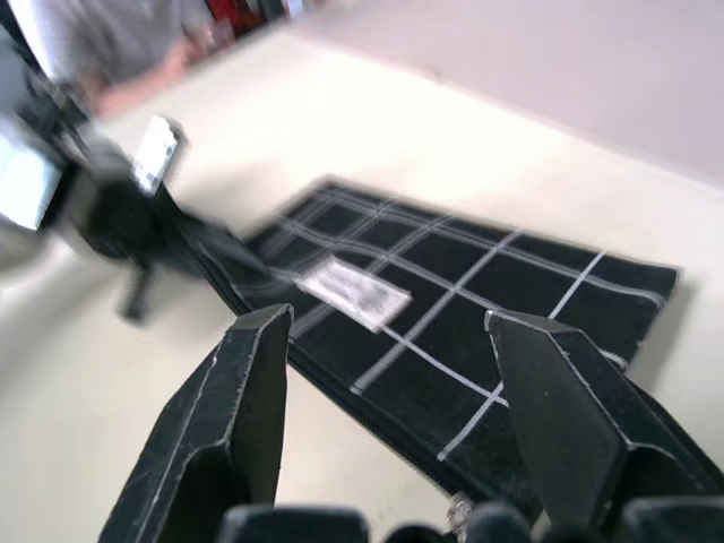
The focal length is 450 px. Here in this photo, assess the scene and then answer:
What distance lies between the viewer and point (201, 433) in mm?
61

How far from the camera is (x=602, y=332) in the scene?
180 mm

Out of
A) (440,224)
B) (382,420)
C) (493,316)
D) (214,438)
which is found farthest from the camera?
(440,224)

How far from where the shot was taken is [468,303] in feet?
0.69

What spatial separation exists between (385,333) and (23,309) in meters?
0.28

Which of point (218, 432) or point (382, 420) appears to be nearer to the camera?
point (218, 432)

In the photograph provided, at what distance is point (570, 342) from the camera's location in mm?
75

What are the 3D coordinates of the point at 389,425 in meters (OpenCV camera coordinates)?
(0.013, 0.061, 0.176)

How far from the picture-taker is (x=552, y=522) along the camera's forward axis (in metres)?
0.07

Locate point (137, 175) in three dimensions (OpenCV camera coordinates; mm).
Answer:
(-120, -52, 243)

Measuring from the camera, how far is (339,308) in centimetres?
23.0

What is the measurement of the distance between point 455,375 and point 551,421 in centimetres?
10.9

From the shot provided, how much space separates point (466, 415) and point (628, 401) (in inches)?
4.36

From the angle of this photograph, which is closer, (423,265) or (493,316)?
(493,316)

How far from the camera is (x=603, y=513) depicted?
63 millimetres

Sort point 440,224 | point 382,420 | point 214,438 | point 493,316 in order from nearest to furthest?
point 214,438 → point 493,316 → point 382,420 → point 440,224

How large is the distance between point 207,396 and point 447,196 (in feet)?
0.82

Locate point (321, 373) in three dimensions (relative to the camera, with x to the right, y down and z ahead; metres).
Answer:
(-0.015, 0.047, 0.203)

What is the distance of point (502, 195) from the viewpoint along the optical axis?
0.28m

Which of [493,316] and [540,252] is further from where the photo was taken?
[540,252]

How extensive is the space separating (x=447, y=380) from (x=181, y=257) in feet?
0.54

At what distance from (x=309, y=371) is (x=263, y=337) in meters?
0.13

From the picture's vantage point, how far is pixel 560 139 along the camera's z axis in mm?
306
